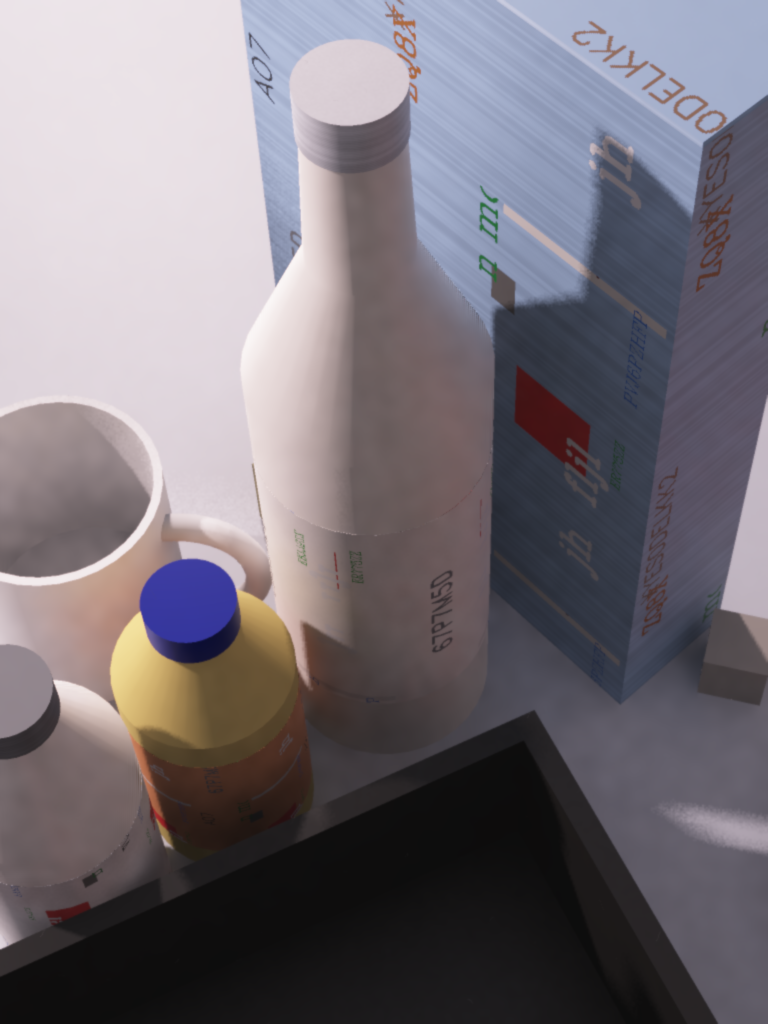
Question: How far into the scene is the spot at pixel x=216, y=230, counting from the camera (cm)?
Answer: 86.1 cm

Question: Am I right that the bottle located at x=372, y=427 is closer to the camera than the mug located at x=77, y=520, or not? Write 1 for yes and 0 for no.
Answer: 1

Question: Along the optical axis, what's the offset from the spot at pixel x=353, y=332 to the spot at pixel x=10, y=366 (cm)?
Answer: 28.4 cm

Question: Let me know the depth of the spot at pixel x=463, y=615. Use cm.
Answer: 65.9 cm

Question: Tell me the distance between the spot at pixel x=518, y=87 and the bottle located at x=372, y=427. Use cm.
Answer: 10.3 cm

